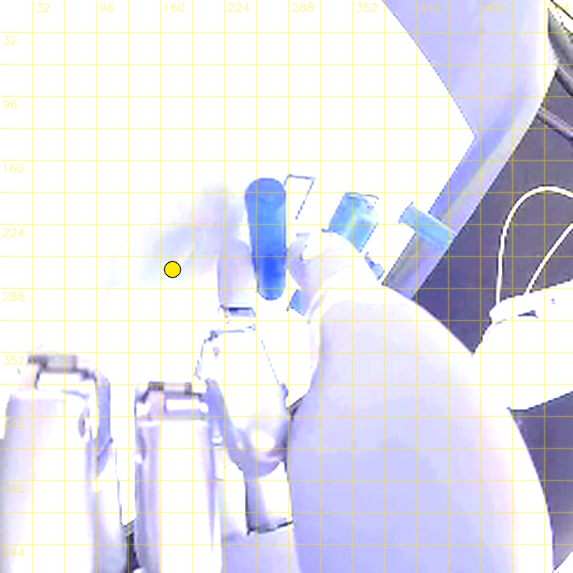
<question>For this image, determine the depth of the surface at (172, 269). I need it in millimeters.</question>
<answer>122</answer>
